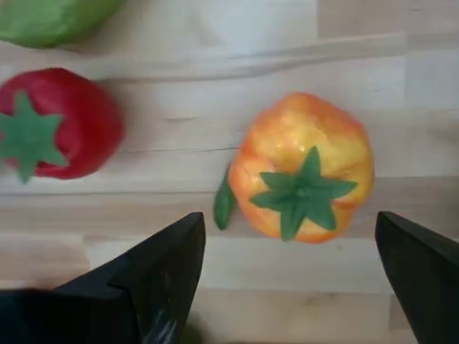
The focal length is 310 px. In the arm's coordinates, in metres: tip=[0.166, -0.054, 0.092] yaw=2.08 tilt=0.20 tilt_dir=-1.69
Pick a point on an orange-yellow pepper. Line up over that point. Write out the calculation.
Orange-yellow pepper: at (305, 166)
Going straight down, the gripper lands at: (299, 191)
Error right in the picture ≈ 0.003 m
Error up in the picture ≈ 0.011 m
Picture right, in the arm's axes = (cos(yaw), sin(yaw)) = (cos(2.08), sin(2.08)) = (-0.487, 0.873)
Picture up, in the arm's axes = (-sin(yaw), cos(yaw)) = (-0.873, -0.487)
Move = error right × picture right + error up × picture up = 0.003 × (-0.487, 0.873) + 0.011 × (-0.873, -0.487) = (-0.011, -0.003) m
Goal = tip + move = (0.166, -0.054) + (-0.011, -0.003) = (0.155, -0.057) m
Distance to move = √((-0.011)² + (-0.003)²) = 0.011 m
Lined up before the move (within 0.02 m)? 0.011 < 0.02, so yes
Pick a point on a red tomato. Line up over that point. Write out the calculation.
Red tomato: at (49, 125)
Going straight down, the gripper lands at: (299, 191)
Error right in the picture ≈ -0.134 m
Error up in the picture ≈ 0.029 m
Picture right, in the arm's axes = (cos(yaw), sin(yaw)) = (cos(2.08), sin(2.08)) = (-0.487, 0.873)
Picture up, in the arm's axes = (-sin(yaw), cos(yaw)) = (-0.873, -0.487)
Move = error right × picture right + error up × picture up = -0.134 × (-0.487, 0.873) + 0.029 × (-0.873, -0.487) = (0.040, -0.131) m
Goal = tip + move = (0.166, -0.054) + (0.040, -0.131) = (0.206, -0.185) m
Distance to move = √(0.040² + (-0.131)²) = 0.137 m
Lined up before the move (within 0.02 m)? 0.137 ≥ 0.02, so no
